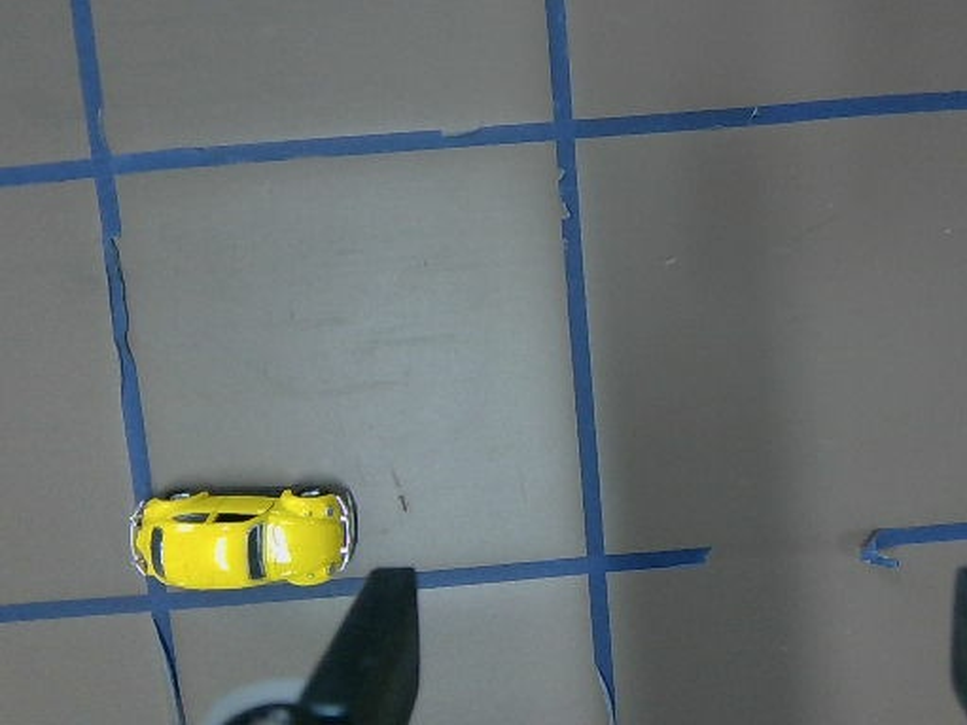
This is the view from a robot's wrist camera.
The lateral move that lines the hand up with the yellow beetle car at <195, 540> is twenty-two centimetres left.
The along-axis distance from the fingertips to the yellow beetle car at <195, 540> works out to twenty-eight centimetres.
